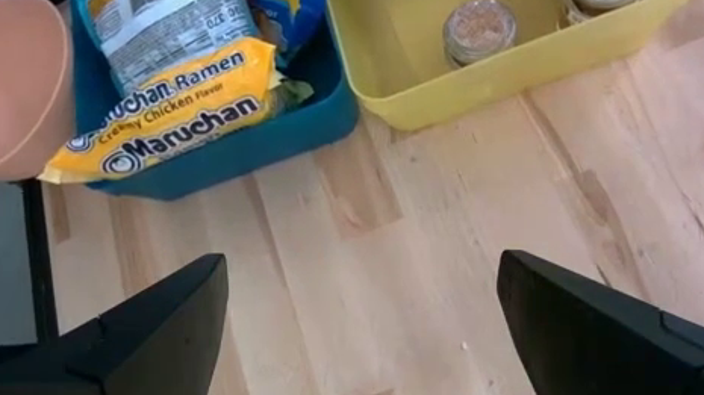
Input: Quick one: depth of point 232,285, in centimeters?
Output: 33.3 centimeters
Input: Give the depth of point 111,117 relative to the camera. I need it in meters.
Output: 0.248 meters
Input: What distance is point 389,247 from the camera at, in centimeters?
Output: 31.1 centimeters
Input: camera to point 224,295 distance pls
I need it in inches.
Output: 4.0 inches
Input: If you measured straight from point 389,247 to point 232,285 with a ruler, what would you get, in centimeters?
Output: 11.1 centimeters
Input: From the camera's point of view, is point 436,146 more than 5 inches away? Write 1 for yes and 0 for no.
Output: 1
